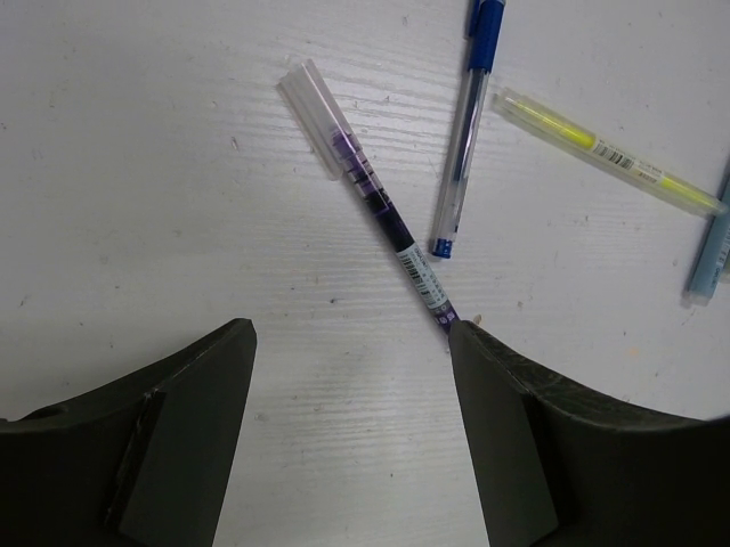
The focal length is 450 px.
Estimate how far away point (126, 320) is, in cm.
16.3
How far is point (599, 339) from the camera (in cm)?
23.4
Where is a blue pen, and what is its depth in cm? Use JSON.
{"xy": [485, 22], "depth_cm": 19.0}
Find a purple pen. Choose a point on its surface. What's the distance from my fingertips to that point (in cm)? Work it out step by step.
Where the fingertips would meet: pixel (350, 328), depth ≈ 14.9 cm
Purple pen: pixel (321, 116), depth ≈ 17.8 cm
Ahead = object depth - fingertip depth = 17.8 - 14.9 = 2.9 cm
Right of the fingertips ≈ -1.3 cm
Down from the fingertips ≈ -8.2 cm
Total distance = sqrt(ahead^2 + right^2 + down^2) = sqrt(2.9^2 + (-1.3)^2 + (-8.2)^2) = 8.8 cm
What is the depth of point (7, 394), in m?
0.153
